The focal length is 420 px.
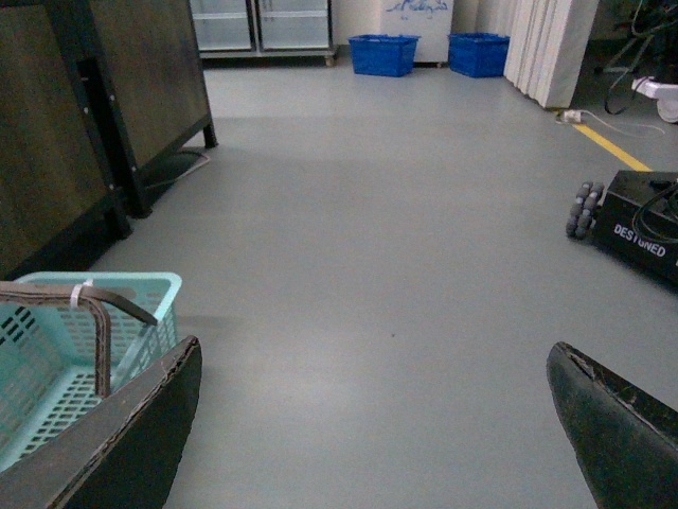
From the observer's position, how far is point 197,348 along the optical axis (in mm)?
97

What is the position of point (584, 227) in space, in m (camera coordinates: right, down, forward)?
(0.681, -0.089, 1.165)

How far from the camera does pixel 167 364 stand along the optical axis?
0.085m

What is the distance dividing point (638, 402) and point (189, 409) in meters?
0.088

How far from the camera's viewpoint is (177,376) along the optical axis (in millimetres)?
84

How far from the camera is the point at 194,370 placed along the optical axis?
0.094 m

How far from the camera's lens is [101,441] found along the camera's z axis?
0.215ft

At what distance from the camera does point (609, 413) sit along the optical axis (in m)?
0.078

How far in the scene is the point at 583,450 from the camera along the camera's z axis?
0.280 feet

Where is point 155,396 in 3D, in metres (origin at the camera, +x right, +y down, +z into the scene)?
(-0.034, 0.025, 0.077)

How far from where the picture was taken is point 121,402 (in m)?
0.074

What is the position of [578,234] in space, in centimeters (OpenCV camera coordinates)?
(67.2, -6.9, 117.5)

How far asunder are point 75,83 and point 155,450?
1.248 meters

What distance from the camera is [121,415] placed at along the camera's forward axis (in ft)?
0.233
